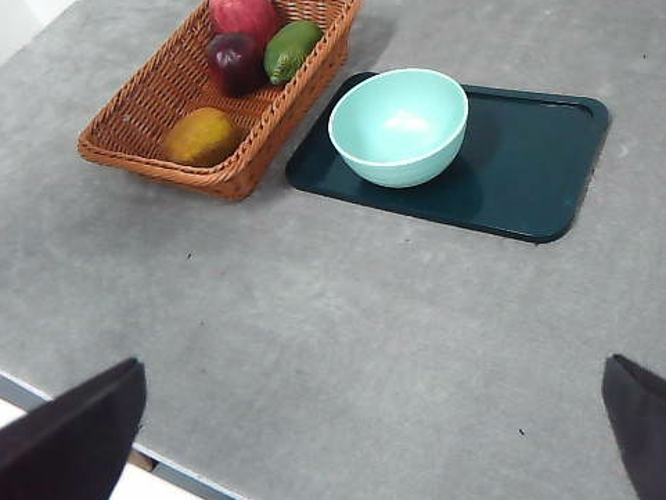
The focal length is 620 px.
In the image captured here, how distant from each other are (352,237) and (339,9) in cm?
28.4

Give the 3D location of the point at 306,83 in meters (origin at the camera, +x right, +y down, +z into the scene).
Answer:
(-0.026, -0.162, 0.606)

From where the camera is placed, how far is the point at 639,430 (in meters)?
0.105

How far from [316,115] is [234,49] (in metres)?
0.105

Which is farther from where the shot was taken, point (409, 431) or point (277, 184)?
point (277, 184)

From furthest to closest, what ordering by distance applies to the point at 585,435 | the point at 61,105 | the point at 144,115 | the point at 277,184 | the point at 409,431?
the point at 61,105 → the point at 144,115 → the point at 277,184 → the point at 409,431 → the point at 585,435

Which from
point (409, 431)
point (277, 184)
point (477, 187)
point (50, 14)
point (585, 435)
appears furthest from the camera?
point (50, 14)

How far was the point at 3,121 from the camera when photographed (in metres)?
0.787

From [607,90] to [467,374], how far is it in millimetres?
307

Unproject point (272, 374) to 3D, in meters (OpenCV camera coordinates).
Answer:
(-0.045, 0.092, 0.471)

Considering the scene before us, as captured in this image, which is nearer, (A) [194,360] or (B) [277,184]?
(A) [194,360]

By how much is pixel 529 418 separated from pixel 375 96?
12.15 inches

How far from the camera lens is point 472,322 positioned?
0.452 m

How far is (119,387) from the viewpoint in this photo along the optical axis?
116mm

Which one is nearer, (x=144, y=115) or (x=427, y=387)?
(x=427, y=387)

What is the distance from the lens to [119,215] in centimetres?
62.7

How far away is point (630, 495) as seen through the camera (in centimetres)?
35.9

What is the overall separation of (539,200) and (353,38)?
0.324 meters

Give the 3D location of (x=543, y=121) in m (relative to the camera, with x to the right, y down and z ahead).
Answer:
(0.190, -0.116, 0.549)

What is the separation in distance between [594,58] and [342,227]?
0.972 ft

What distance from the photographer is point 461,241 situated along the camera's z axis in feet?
1.635

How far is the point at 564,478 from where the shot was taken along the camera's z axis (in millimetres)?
374

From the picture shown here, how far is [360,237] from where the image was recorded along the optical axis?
1.739ft
